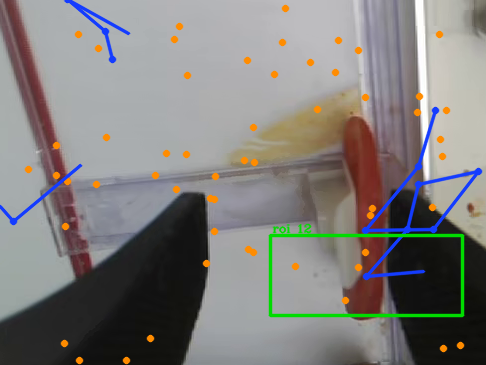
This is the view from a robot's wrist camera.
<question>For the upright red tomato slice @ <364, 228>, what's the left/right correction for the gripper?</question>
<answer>Right 2.9 cm</answer>
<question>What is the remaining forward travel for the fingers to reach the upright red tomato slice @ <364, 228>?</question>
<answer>7.3 cm</answer>
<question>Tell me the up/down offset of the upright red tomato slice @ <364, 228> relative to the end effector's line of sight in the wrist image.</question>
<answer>Down 5.1 cm</answer>
